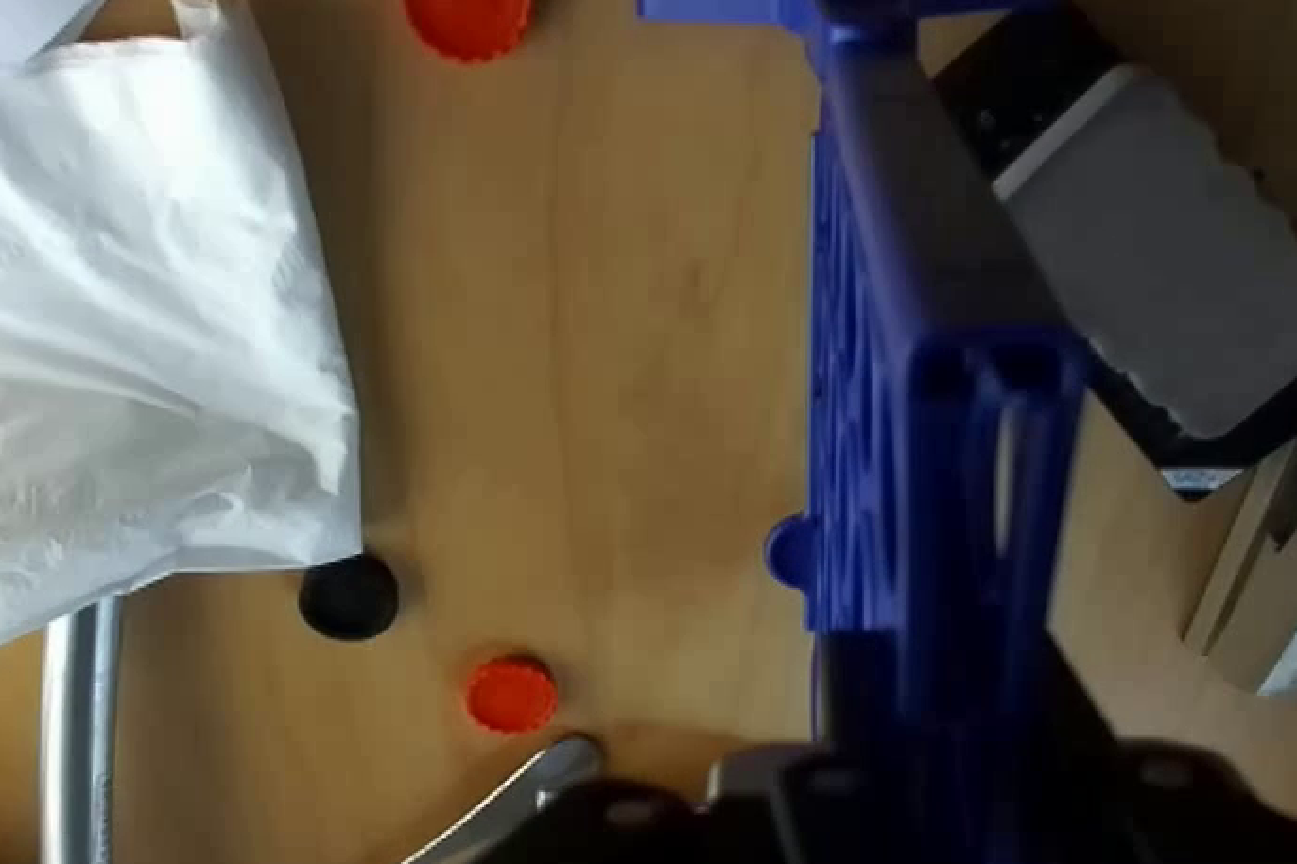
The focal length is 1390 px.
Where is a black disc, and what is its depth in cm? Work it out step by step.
Location: (350, 598)
Edge pixels: (302, 615), (400, 586)
Size in pixels = √((400 - 302)² + (615 - 586)²) = 102 px
Physical size ≈ 3.2 cm
Depth = focal length × physical size / size in pixels = 1390 × 3.2 / 102 = 43.6 cm
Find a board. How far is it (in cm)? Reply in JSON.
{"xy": [934, 242], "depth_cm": 14.5}
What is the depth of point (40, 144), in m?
0.343
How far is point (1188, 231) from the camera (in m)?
0.353
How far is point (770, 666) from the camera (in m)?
0.482
